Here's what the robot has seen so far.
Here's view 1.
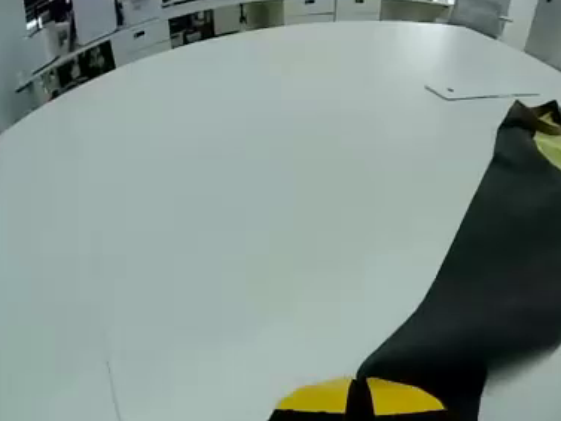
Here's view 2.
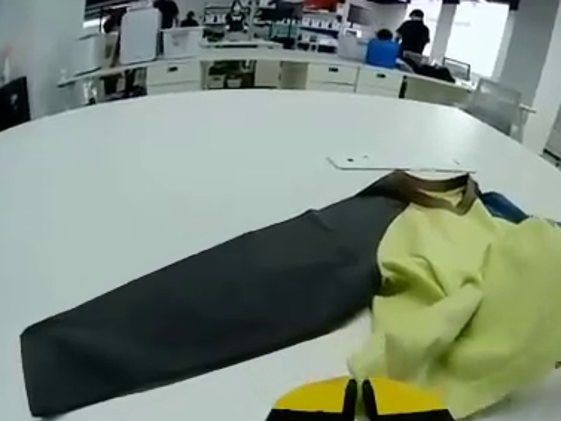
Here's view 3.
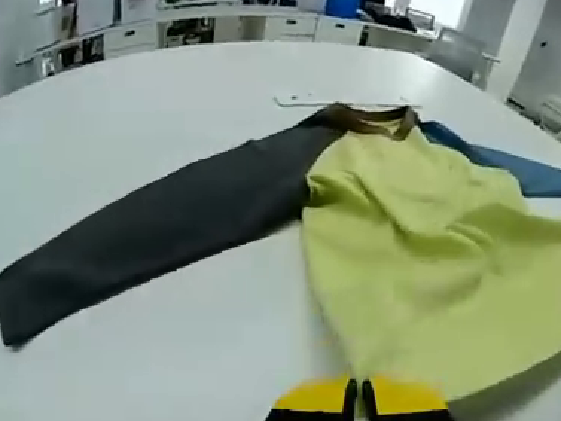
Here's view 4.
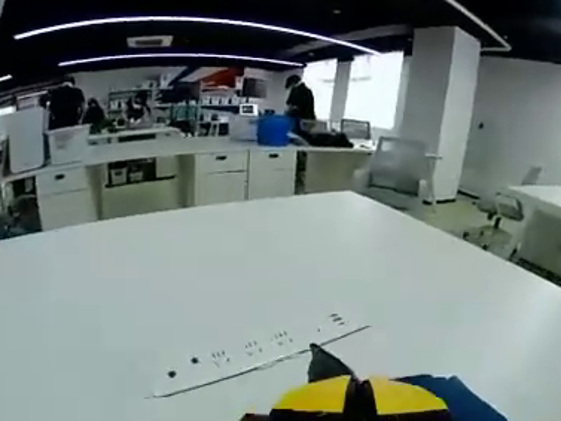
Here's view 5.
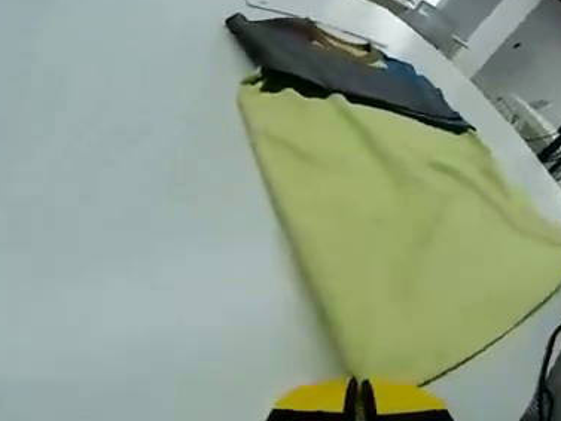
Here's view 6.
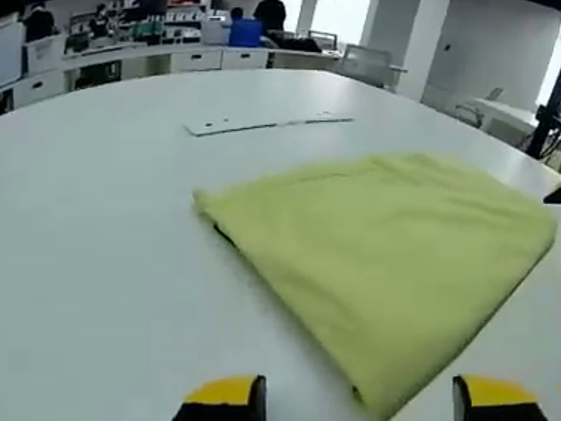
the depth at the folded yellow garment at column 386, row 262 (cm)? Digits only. 20.0
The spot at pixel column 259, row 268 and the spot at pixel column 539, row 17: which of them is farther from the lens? spot at pixel column 539, row 17
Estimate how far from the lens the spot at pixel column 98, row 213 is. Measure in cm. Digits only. 23.5
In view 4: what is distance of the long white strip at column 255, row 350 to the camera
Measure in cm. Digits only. 34.5
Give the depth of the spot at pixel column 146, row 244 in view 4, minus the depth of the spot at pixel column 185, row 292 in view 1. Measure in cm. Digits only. 42.9
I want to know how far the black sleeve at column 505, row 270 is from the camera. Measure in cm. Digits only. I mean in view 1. 17.2
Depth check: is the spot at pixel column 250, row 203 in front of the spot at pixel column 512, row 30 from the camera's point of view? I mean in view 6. yes
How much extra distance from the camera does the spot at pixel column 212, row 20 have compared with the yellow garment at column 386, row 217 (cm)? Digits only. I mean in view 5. 12.2
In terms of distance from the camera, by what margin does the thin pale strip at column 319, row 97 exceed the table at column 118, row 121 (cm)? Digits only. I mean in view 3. 8.3
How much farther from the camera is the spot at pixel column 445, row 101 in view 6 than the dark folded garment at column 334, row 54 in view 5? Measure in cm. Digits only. 412.2
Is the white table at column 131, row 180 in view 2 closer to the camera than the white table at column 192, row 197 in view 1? no
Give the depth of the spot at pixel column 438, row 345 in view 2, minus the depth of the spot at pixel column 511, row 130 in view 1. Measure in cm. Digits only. -14.9
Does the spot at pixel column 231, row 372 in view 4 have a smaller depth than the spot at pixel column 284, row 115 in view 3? yes
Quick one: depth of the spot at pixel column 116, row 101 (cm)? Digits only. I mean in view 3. 50.3
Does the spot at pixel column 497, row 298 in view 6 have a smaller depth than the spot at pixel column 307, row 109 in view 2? yes
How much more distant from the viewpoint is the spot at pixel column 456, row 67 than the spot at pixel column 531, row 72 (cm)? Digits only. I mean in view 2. 88.8
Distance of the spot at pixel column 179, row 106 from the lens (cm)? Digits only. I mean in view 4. 535.8
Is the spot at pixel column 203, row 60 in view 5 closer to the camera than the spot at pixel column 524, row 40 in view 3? yes
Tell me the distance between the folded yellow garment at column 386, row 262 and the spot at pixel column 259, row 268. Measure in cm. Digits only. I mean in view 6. 8.5
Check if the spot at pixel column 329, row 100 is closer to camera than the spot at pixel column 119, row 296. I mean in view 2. no
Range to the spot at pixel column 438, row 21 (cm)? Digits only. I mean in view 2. 514.6
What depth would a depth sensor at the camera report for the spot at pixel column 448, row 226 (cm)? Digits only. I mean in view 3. 24.4
